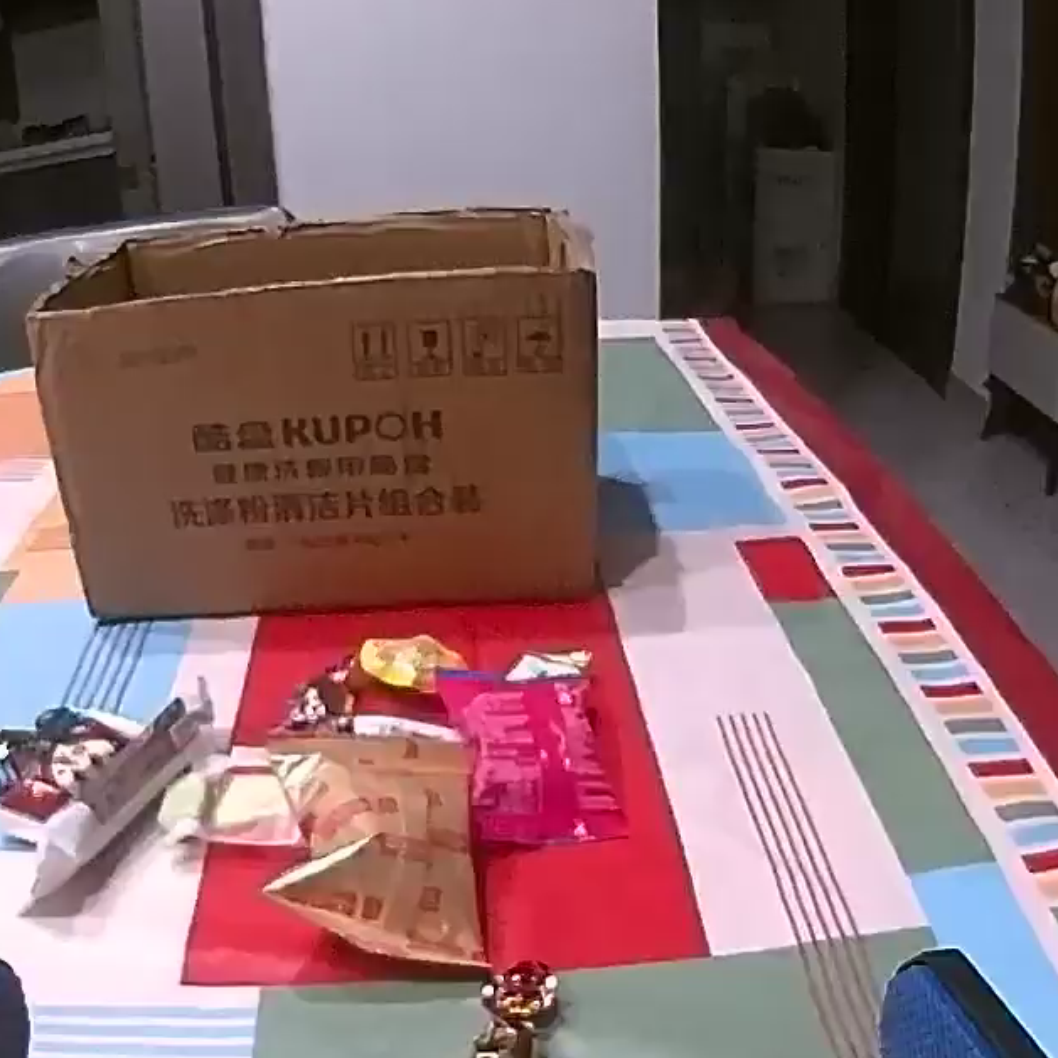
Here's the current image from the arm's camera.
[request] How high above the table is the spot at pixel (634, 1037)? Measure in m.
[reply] 0.000m.
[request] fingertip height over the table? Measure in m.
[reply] 0.135m.
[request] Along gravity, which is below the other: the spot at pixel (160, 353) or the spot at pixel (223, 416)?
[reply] The spot at pixel (223, 416).
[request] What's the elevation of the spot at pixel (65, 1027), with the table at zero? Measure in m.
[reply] 0.000m.
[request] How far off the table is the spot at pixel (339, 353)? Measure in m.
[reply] 0.121m.
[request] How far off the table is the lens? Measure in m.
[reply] 0.236m.
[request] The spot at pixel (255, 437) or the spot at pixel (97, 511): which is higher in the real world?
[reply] The spot at pixel (255, 437).
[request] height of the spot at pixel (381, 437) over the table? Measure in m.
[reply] 0.084m.
